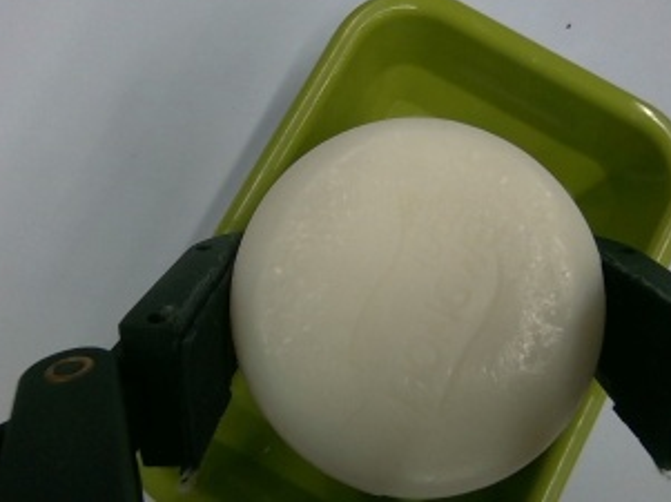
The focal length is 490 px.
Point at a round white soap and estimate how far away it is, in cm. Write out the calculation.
Position in the image: (420, 295)
Edges: (232, 307), (603, 307)
Apparent size = 603 − 232 = 371 px
Real size ≈ 6.1 cm
Distance from the camera = focal length × real size / apparent size = 490 × 6.1 / 371 = 8.1 cm
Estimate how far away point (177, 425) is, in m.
0.068
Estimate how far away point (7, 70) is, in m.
0.148
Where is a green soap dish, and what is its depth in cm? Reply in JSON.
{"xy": [420, 59], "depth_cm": 13.1}
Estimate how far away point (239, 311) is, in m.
0.079
